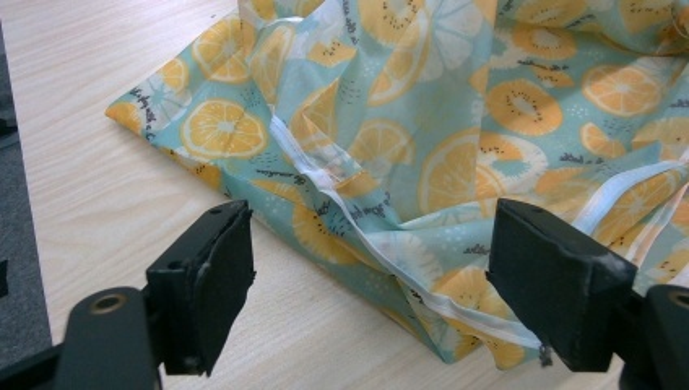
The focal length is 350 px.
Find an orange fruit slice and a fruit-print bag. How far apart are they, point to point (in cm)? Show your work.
Orange fruit slice: at (223, 132), depth ≈ 22.7 cm
Fruit-print bag: at (369, 114), depth ≈ 16.6 cm
Offset in the image plane ≈ 9.0 cm
Depth offset = 22.7 - 16.6 = 6.1 cm
Total distance = sqrt(offset in the image plane^2 + depth offset^2) = sqrt(9.0^2 + 6.1^2) = 10.9 cm
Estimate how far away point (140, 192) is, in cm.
21.8
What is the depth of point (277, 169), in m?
0.21
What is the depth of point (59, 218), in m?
0.21
